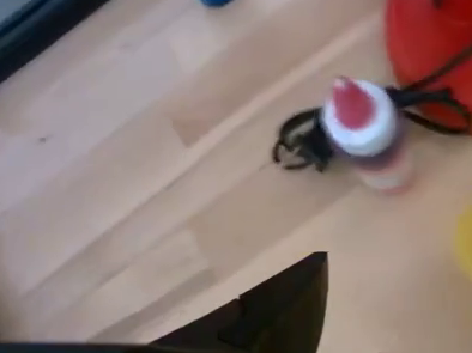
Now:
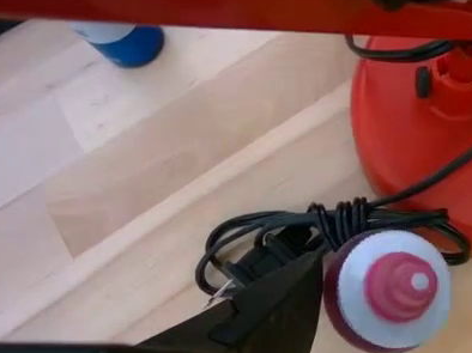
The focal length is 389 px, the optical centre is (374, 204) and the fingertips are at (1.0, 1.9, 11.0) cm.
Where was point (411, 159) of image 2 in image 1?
[427, 56]
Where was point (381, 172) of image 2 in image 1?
[405, 68]
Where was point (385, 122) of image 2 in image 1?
[408, 29]
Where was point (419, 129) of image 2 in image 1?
[435, 34]
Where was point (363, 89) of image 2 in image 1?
[394, 3]
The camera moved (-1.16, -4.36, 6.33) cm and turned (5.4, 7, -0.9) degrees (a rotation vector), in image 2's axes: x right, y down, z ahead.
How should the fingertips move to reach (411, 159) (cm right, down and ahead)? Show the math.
In image 1: (427, 56)
Lens distortion: small
With the camera's turn undone = (427, 56) rotated by (-5.4, -7, 0.9) degrees = (380, 98)
Shift in y = 98 − 159 = -61 px
Pixels from centre = 98 − 204 = -106 px
Depth = (focal length × move down − pixels from centre × move ahead) ÷ shift = (389 × (-4.36) − (-106) × 6.33) ÷ (-61) = (-1696.04 − (-670.98)) ÷ (-61) = -1025.06 ÷ (-61) = 16.8 cm
Right of the camera = (x − centre x) × depth ÷ focal length = (411 − 374) × 16.8 ÷ 389 = 1.6 cm
Down from the camera = (y − centre y) × depth ÷ focal length = (159 − 204) × 16.8 ÷ 389 = -1.9 cm
From the fingertips = (right, down, depth) − fingertips = (1.6, -1.9, 16.8) − (1.0, 1.9, 11.0) = (0.6, -3.8, 5.8) cm
Between the fingers? no
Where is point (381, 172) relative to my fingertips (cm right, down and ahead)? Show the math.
In image 1: (405, 68)
Lens distortion: small
With the camera's turn undone = (405, 68) rotated by (-5.4, -7, 0.9) degrees = (359, 108)
Shift in y = 108 − 172 = -64 px
Pixels from centre = 108 − 204 = -96 px
Depth = (focal length × move down − pixels from centre × move ahead) ÷ shift = (389 × (-4.36) − (-96) × 6.33) ÷ (-64) = (-1696.04 − (-607.68)) ÷ (-64) = -1088.36 ÷ (-64) = 17.0 cm
Right of the camera = (x − centre x) × depth ÷ focal length = (381 − 374) × 17.0 ÷ 389 = 0.3 cm
Down from the camera = (y − centre y) × depth ÷ focal length = (172 − 204) × 17.0 ÷ 389 = -1.4 cm
From the fingertips = (right, down, depth) − fingertips = (0.3, -1.4, 17.0) − (1.0, 1.9, 11.0) = (-0.7, -3.3, 6.0) cm
Between the fingers? no
